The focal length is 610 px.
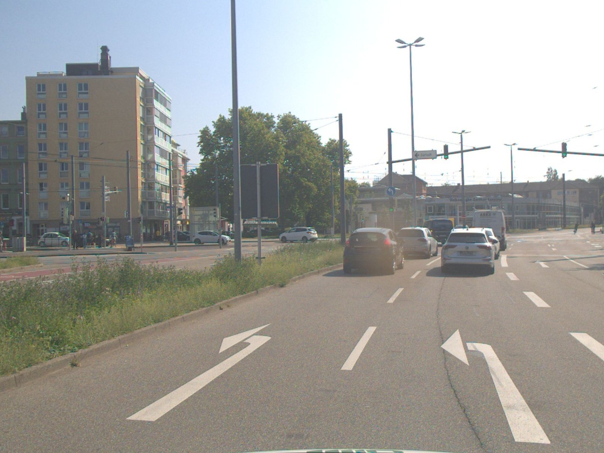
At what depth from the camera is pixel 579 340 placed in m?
8.23

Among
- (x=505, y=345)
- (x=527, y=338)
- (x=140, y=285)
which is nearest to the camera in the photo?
(x=505, y=345)

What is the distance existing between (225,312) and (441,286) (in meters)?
6.63

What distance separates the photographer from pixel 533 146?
36001mm

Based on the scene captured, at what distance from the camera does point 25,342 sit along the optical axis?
23.4 ft

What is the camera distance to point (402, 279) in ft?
56.2

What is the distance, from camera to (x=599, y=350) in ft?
24.8

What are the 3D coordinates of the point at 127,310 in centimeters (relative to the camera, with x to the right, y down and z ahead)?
(-240, 111, 852)

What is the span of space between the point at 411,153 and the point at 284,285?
23.3 m

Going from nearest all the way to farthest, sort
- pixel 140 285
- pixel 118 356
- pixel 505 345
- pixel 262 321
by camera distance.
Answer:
pixel 118 356 < pixel 505 345 < pixel 262 321 < pixel 140 285

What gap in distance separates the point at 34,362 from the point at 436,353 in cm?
448

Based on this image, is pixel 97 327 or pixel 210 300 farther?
pixel 210 300

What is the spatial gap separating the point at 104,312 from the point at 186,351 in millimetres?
2254

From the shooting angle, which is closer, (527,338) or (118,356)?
(118,356)

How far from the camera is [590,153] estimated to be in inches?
1395

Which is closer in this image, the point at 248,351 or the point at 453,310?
the point at 248,351

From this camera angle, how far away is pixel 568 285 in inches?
614

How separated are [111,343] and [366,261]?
1222cm

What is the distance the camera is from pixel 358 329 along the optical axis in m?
9.09

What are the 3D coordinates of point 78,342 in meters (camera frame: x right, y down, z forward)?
(-2.76, 1.37, 7.64)

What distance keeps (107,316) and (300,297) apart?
17.5 feet

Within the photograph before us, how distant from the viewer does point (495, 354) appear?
7.35 meters

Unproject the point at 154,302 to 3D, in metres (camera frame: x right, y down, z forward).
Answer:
(-2.27, 1.12, 9.50)
